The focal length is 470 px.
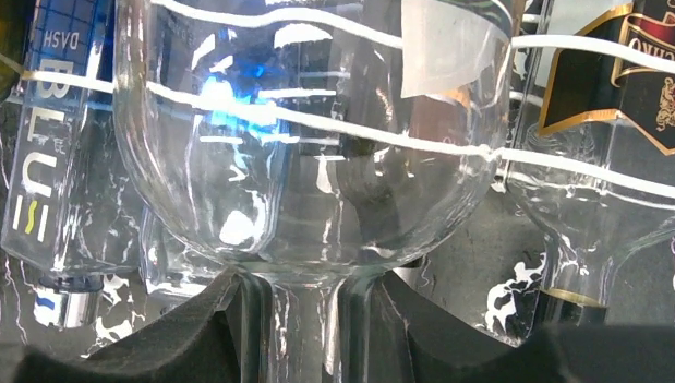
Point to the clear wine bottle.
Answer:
(305, 100)

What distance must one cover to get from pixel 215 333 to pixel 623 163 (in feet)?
0.55

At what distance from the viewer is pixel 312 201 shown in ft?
0.31

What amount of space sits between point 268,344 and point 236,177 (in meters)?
0.04

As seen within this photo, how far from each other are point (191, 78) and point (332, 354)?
6.8 centimetres

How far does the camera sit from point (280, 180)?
0.10m

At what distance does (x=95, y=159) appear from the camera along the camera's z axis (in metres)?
0.24

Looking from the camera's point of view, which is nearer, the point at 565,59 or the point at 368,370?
the point at 368,370

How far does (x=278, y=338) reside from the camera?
10.7cm

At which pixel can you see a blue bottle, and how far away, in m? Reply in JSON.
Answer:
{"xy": [64, 154], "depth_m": 0.230}

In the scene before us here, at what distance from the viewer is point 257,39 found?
0.09m

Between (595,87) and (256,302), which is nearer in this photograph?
(256,302)

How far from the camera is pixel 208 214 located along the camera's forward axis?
98 mm

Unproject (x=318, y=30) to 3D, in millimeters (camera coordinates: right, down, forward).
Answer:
(-4, -30, 89)

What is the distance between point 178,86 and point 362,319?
0.07m

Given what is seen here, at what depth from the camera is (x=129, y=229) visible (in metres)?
0.26

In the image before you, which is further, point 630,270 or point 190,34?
point 630,270

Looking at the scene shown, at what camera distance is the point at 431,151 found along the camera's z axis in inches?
3.89

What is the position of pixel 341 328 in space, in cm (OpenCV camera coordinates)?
(0.1, 3.2, 10.9)
